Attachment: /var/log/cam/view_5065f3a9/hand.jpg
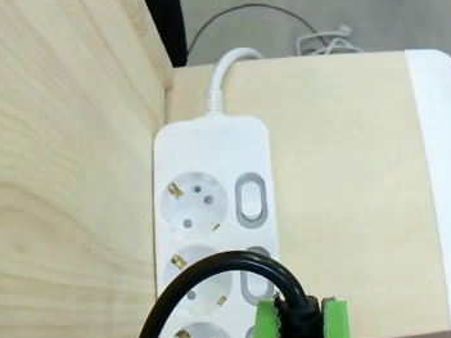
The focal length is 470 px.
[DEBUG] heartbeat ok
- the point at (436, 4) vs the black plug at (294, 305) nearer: the black plug at (294, 305)
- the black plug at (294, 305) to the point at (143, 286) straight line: 12 centimeters
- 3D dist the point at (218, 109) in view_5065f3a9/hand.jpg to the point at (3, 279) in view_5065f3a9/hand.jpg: 20 centimeters
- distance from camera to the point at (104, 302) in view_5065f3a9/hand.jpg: 17 centimeters
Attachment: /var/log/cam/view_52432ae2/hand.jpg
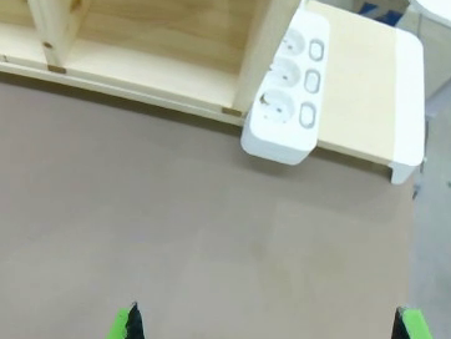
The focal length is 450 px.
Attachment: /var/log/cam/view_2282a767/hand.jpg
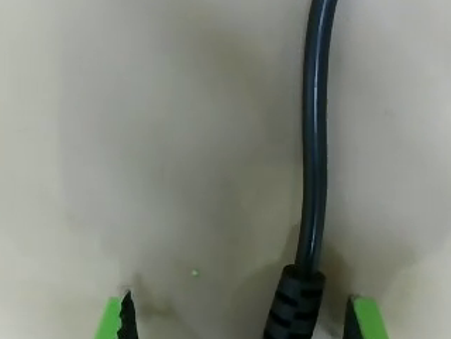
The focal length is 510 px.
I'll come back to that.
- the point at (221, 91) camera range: 14 centimeters
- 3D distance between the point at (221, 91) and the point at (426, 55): 6 centimeters
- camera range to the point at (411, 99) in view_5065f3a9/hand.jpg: 30 centimeters
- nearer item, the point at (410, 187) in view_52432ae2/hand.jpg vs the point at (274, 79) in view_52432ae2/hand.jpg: the point at (274, 79) in view_52432ae2/hand.jpg
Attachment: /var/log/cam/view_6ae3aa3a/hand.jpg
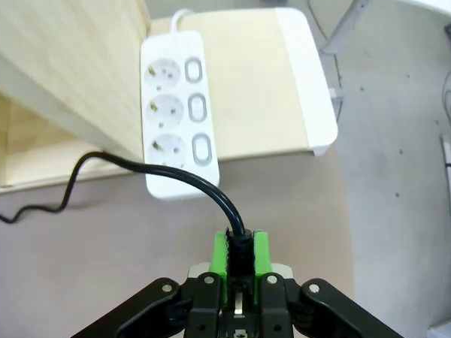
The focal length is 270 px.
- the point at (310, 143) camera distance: 30 centimeters
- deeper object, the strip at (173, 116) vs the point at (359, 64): the point at (359, 64)
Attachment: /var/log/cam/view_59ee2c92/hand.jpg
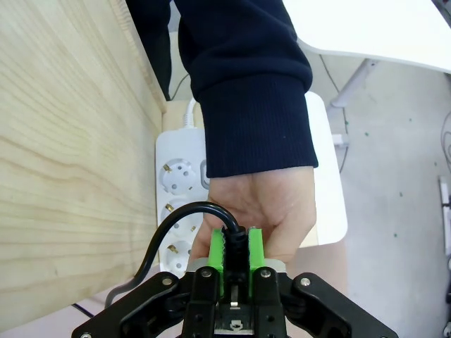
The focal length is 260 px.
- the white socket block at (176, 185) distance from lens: 26 centimeters
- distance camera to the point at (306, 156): 16 centimeters
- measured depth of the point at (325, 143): 30 centimeters
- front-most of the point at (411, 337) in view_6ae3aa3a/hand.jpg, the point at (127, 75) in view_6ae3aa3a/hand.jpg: the point at (127, 75) in view_6ae3aa3a/hand.jpg
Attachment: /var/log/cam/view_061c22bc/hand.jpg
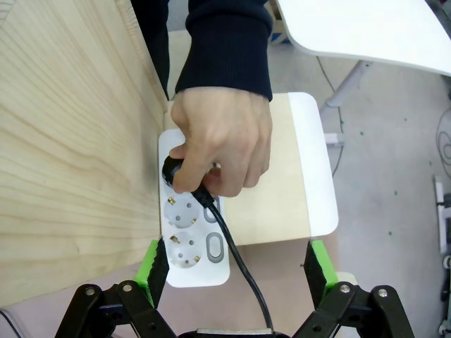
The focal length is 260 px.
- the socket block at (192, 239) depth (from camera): 26 centimeters
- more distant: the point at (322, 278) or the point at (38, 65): the point at (322, 278)
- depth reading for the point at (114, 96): 16 centimeters
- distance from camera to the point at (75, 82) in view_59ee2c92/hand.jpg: 11 centimeters
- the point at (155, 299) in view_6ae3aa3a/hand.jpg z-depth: 9 centimeters
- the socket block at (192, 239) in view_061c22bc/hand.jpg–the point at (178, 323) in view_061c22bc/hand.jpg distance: 16 centimeters
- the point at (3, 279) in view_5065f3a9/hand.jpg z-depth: 11 centimeters
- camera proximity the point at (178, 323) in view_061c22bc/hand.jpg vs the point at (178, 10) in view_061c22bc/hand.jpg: the point at (178, 323) in view_061c22bc/hand.jpg
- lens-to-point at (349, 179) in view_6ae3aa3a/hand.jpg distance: 127 centimeters
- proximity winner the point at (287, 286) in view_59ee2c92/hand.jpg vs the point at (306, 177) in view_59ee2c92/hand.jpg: the point at (287, 286) in view_59ee2c92/hand.jpg
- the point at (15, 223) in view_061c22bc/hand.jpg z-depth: 6 centimeters
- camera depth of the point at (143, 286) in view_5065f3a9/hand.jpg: 23 centimeters
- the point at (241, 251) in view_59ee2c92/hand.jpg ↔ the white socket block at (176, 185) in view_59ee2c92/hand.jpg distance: 15 centimeters
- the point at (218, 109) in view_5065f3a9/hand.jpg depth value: 29 centimeters
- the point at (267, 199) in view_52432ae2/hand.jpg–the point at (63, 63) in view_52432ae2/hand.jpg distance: 27 centimeters
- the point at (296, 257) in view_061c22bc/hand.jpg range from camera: 34 centimeters
